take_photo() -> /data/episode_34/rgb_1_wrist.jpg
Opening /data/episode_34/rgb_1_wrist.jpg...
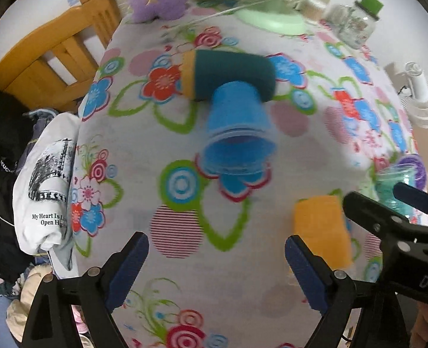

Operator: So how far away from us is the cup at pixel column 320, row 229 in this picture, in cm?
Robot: Around 14.7 centimeters
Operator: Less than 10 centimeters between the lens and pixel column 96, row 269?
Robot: Yep
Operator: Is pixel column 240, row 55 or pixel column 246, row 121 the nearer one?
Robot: Pixel column 246, row 121
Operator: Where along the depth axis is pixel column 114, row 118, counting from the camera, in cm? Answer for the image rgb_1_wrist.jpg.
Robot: Around 21.7 centimeters
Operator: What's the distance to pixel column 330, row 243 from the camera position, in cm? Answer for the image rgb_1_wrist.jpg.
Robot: Around 13.2 centimeters
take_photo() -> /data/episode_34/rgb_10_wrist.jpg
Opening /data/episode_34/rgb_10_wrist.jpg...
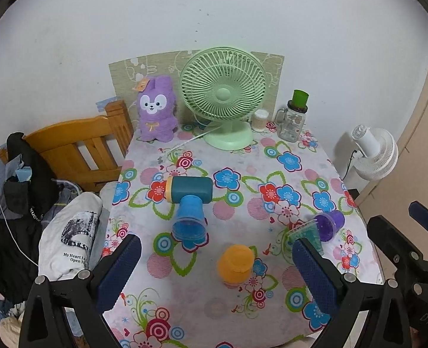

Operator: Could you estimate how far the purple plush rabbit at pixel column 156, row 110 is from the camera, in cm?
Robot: Around 53.7 centimeters
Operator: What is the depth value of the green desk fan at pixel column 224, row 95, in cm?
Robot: Around 39.9 centimeters
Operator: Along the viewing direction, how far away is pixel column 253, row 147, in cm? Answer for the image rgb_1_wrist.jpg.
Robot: Around 19.1 centimeters
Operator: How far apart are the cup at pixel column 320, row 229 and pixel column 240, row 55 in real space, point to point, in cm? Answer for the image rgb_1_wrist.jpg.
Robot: Around 20.7 centimeters
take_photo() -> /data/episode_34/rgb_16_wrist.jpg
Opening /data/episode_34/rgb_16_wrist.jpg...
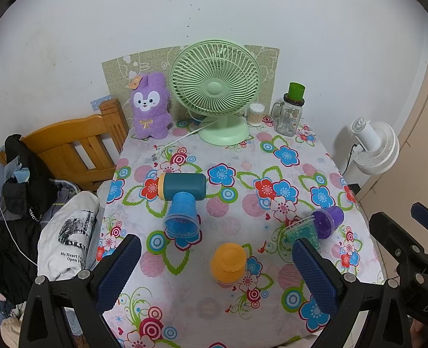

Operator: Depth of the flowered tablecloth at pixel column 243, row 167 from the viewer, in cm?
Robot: Around 51.1 centimeters
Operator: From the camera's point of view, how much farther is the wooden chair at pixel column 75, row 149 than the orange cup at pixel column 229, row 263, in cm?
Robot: Around 39.3 centimeters
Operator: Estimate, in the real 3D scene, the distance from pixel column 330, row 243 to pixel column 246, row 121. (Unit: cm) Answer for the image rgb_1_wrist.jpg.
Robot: Around 13.2 centimeters
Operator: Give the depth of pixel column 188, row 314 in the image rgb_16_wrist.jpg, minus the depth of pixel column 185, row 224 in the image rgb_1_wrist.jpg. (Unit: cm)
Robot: 8.1 centimeters
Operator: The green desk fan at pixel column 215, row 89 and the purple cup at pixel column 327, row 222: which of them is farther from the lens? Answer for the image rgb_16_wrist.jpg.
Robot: The green desk fan
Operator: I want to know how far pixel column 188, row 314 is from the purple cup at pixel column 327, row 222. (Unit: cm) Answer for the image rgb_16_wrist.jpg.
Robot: Around 34.0 centimeters
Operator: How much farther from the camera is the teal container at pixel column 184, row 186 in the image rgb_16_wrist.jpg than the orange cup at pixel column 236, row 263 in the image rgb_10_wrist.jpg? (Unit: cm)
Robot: 12.7 centimeters
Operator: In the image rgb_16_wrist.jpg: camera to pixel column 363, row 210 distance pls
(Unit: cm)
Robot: Around 116.9 centimeters
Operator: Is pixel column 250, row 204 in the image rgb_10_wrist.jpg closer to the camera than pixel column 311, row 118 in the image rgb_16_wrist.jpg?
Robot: Yep
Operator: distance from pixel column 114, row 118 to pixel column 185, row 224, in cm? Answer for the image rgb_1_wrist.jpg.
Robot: Around 17.3 centimeters
